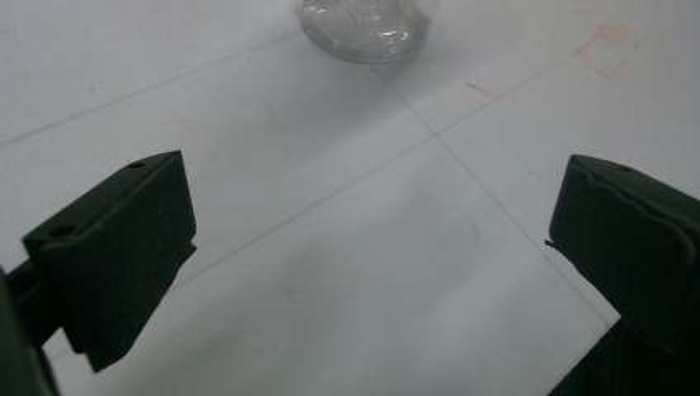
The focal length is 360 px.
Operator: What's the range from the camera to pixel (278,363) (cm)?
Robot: 12.0
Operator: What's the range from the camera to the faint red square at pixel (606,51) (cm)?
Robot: 21.6
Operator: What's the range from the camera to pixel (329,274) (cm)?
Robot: 13.6
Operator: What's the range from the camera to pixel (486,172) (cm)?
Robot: 16.6
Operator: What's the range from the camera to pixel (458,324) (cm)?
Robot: 13.3
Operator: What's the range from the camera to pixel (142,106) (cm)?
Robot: 16.1
